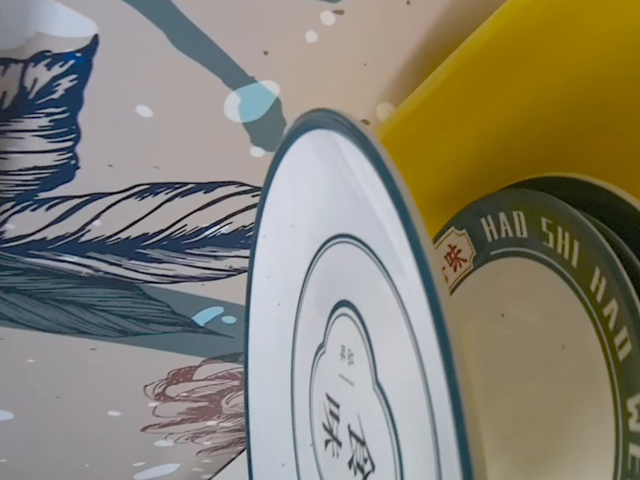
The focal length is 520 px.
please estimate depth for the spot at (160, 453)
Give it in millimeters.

643 millimeters or so.

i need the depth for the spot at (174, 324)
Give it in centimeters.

About 43.3 centimeters from the camera.

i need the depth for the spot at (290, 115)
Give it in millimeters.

Estimated at 275 millimeters.

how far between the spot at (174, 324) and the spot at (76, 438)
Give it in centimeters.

That's roughly 23.7 centimeters.

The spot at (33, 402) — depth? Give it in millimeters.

530 millimeters.

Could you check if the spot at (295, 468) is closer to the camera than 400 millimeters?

Yep

